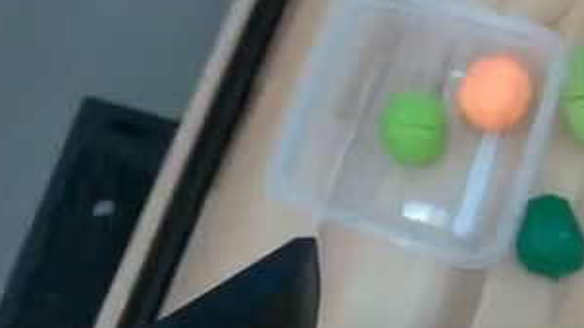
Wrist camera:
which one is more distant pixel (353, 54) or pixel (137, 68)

Pixel (137, 68).

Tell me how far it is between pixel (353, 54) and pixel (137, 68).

Approximately 116.6 cm.

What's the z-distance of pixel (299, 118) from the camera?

Approximately 44.1 cm.

